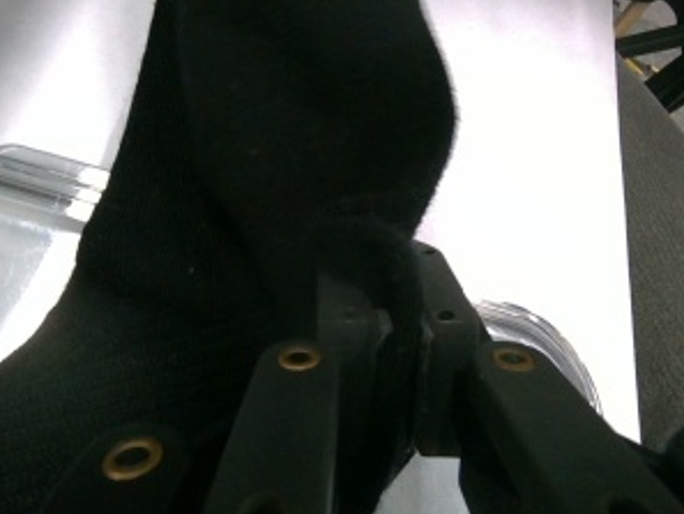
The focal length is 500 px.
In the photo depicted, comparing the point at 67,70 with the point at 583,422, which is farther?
the point at 67,70

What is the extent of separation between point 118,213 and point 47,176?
0.112ft

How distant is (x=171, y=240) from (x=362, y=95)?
7.8 cm

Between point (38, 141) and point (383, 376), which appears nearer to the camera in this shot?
point (383, 376)

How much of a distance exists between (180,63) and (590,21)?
0.18m

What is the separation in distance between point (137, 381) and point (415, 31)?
14.3cm

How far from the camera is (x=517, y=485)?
0.188 feet

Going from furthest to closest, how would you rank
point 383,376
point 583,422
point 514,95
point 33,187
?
point 514,95, point 33,187, point 383,376, point 583,422

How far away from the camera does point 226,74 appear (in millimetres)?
121

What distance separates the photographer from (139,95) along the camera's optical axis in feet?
0.40

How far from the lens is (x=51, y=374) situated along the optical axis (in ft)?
0.27

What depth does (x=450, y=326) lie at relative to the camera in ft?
0.25

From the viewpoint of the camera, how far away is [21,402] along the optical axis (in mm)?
79

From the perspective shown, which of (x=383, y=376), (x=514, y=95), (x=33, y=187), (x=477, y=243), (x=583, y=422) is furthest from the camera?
(x=514, y=95)

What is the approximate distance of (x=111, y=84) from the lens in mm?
130

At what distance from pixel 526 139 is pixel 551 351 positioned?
75 millimetres

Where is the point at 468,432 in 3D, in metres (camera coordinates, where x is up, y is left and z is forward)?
(-0.026, -0.018, 0.074)

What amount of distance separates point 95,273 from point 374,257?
52 millimetres

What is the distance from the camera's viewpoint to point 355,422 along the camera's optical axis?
80 millimetres

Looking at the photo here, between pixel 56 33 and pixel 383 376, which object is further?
pixel 56 33

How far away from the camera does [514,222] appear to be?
16.0 centimetres

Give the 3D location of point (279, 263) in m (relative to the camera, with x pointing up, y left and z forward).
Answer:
(-0.001, 0.012, 0.097)

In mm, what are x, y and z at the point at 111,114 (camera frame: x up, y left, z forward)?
(36, 59, 125)
